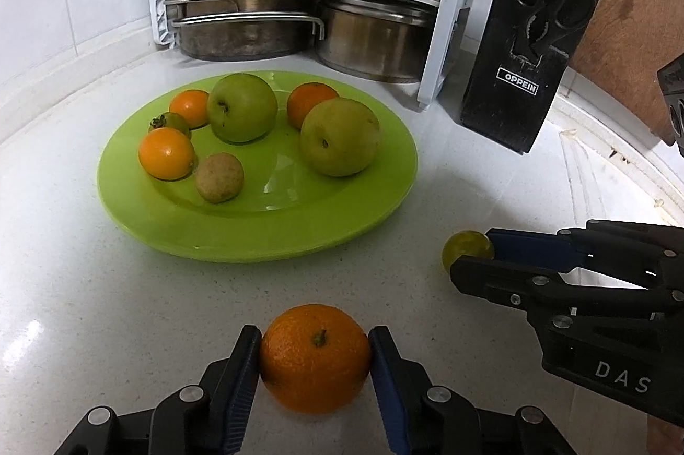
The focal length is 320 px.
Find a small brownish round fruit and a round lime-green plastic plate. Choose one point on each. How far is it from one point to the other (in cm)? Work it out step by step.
Small brownish round fruit: pixel (219, 177), depth ≈ 16.8 cm
Round lime-green plastic plate: pixel (370, 211), depth ≈ 16.9 cm
Difference across the image ≈ 8.4 cm
Depth difference = 16.9 - 16.8 = 0.1 cm
Total distance = √(difference across the image² + depth difference²) = √(8.4² + 0.1²) = 8.4 cm
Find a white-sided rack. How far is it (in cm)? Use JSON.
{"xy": [443, 44], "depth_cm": 21.7}
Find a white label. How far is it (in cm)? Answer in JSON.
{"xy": [518, 81], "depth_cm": 22.3}
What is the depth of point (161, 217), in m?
0.157
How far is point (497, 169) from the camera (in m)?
0.243
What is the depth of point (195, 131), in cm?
22.7
